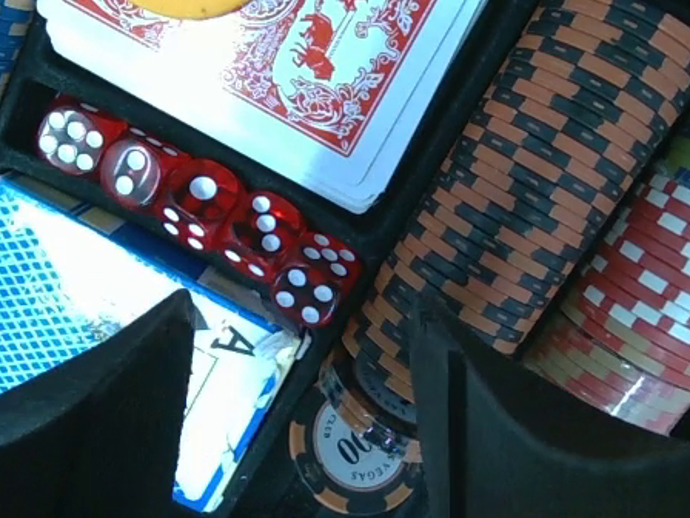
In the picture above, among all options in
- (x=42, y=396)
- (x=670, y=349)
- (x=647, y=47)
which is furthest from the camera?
(x=670, y=349)

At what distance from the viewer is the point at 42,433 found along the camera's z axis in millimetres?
71

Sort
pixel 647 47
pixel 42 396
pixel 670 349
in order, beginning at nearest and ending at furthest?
1. pixel 42 396
2. pixel 647 47
3. pixel 670 349

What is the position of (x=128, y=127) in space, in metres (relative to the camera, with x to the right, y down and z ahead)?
(-0.055, -0.033, 0.165)

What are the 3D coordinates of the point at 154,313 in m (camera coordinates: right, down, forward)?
(-0.037, 0.010, 0.129)

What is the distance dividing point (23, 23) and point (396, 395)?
0.413 feet

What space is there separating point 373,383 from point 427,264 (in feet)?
0.10

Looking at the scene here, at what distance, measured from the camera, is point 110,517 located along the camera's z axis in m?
0.08

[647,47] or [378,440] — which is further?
[378,440]

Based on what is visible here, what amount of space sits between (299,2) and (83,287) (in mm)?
92

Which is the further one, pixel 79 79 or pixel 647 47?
pixel 79 79

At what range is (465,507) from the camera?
82 mm

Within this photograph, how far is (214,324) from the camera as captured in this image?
0.574 ft

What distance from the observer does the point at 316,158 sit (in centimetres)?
15.8

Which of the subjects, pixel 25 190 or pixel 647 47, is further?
pixel 25 190

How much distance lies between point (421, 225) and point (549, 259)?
3.0cm

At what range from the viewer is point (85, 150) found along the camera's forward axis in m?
0.16

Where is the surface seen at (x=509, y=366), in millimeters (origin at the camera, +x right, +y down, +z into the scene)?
(25, 16, 102)

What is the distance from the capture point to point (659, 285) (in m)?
0.15

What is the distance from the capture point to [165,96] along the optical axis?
157 mm

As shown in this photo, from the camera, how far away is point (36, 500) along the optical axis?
6.3 centimetres

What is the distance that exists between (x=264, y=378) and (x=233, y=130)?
2.62 inches

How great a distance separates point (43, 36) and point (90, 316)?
73 mm
